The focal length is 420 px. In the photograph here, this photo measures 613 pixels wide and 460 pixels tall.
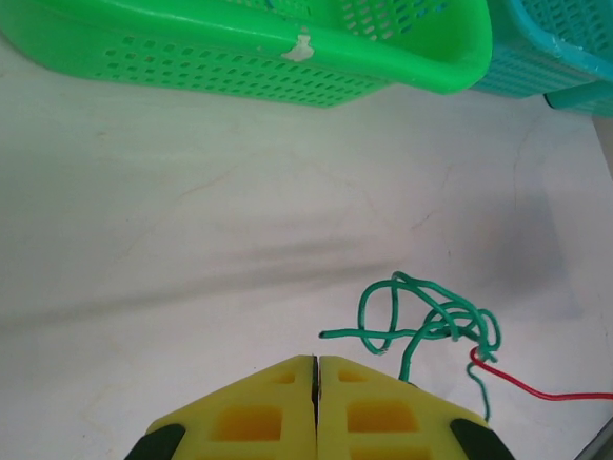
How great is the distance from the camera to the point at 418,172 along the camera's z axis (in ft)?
1.05

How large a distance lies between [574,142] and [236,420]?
1.996 feet

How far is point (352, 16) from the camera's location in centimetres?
28.0

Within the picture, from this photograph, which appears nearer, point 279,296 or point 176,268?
point 176,268

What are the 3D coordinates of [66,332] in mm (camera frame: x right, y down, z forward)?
(-94, 40, 163)

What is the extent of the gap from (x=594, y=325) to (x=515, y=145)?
21.2 cm

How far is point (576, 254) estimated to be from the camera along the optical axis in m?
0.46

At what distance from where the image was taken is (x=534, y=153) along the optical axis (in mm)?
454

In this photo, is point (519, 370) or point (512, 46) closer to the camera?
point (512, 46)

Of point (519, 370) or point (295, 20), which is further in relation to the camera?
point (519, 370)

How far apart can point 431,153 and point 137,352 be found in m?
0.26

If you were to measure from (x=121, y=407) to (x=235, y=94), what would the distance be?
0.16 meters

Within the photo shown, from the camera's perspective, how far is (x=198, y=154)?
214 millimetres

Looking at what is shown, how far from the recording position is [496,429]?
302mm

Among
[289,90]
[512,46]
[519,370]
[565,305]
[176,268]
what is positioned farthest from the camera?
[565,305]

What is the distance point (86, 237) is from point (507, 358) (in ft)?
1.03

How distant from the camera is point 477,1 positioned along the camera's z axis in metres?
0.23

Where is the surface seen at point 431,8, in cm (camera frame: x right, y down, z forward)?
(7.5, -13.2, 24.3)

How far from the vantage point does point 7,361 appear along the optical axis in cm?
15.0

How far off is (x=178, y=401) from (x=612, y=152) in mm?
736

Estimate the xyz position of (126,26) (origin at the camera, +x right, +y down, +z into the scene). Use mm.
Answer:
(-48, -54, 109)

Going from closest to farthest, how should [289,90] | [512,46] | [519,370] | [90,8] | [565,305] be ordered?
[90,8], [289,90], [512,46], [519,370], [565,305]

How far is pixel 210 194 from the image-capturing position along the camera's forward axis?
0.697 ft
